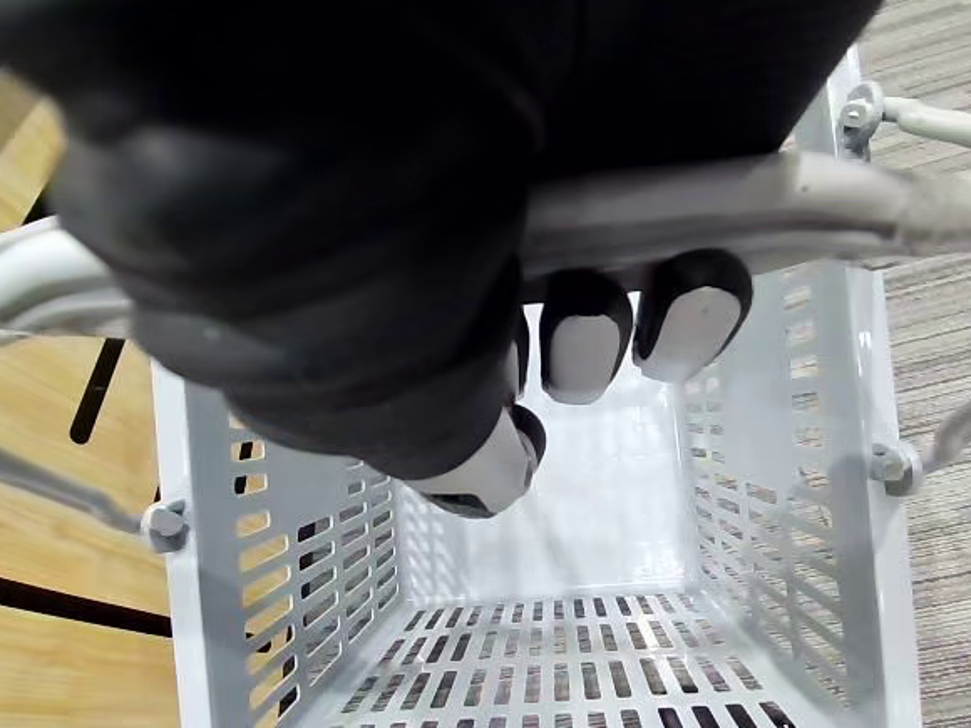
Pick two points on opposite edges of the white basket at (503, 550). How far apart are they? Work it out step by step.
True size ≈ 26.9 cm
Edge pixels: (169, 577), (903, 518)
Size in pixels = √((903 - 169)² + (577 - 518)²) = 736 px
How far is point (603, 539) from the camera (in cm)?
37.6
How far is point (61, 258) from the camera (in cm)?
6.9
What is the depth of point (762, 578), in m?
0.26
